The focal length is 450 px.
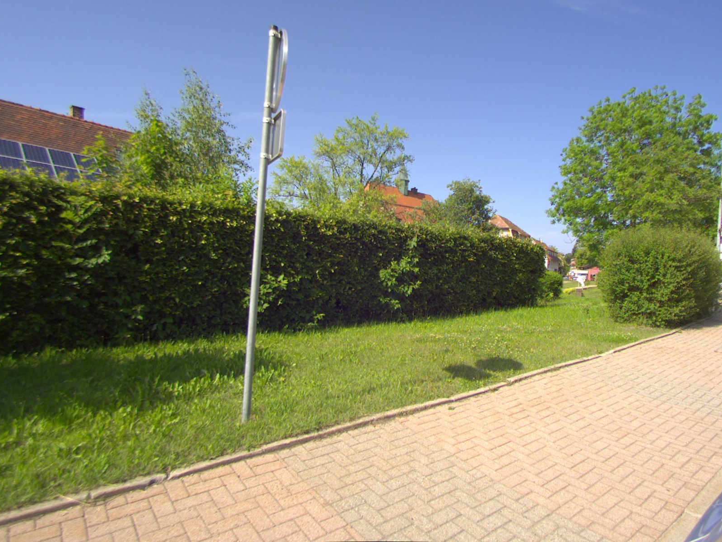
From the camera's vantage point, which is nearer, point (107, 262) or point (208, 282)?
point (107, 262)

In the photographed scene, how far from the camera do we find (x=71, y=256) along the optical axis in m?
5.98

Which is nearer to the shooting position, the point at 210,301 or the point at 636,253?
the point at 210,301

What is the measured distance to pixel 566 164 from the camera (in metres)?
23.5

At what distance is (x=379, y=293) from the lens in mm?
9476

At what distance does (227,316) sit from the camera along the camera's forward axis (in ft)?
24.4

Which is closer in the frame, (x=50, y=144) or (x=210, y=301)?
(x=210, y=301)

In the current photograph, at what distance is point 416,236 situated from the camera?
9.88m

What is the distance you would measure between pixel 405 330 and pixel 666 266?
5.83 metres

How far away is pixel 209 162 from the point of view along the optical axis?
34.1ft

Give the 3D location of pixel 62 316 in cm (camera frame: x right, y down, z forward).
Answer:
(-386, 57, 600)

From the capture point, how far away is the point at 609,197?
74.9 ft

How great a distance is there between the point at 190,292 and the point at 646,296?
364 inches

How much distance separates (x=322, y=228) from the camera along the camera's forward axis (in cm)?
826

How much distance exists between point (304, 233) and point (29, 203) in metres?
3.96

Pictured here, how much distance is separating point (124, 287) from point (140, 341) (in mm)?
789

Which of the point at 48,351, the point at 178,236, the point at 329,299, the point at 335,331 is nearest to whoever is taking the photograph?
the point at 48,351

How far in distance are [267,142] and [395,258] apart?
21.6 ft

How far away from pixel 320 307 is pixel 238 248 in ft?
6.45

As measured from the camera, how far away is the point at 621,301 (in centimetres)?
1013

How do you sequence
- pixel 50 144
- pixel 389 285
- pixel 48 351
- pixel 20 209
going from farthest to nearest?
1. pixel 50 144
2. pixel 389 285
3. pixel 20 209
4. pixel 48 351

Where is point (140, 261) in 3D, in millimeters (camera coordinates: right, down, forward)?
(-3202, -133, 6677)

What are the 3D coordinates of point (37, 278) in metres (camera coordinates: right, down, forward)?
(-4.05, 0.08, 5.80)
